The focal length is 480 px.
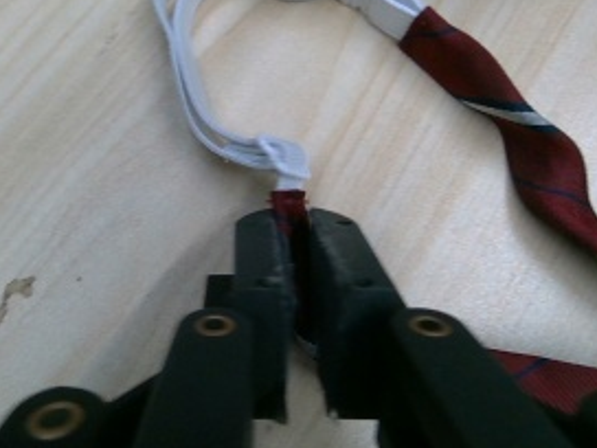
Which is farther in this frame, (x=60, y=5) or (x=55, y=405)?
(x=60, y=5)

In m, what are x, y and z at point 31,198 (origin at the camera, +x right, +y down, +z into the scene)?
(-0.065, -0.006, 0.111)

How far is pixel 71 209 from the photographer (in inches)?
4.38

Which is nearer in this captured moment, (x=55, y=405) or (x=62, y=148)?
(x=55, y=405)

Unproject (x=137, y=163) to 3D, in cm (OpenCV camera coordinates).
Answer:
(-4.0, -1.5, 11.5)

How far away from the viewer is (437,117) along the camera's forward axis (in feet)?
0.41

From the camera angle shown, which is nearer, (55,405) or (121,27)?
(55,405)

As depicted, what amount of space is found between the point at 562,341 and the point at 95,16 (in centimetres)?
14.1

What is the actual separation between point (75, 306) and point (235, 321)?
58mm

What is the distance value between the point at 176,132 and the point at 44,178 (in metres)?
0.03

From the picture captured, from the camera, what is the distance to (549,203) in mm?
117

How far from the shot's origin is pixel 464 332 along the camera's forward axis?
70 millimetres

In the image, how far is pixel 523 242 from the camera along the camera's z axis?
0.12 meters

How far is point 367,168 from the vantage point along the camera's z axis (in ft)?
0.39

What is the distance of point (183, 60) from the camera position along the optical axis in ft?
0.38

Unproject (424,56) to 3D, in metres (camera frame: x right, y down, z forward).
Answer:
(0.031, -0.042, 0.123)

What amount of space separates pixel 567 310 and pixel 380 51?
7.8 centimetres

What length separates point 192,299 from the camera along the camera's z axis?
11.0 centimetres

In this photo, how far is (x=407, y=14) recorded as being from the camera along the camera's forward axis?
0.12m

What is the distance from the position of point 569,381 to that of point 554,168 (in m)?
0.05

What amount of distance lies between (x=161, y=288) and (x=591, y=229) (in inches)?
3.93
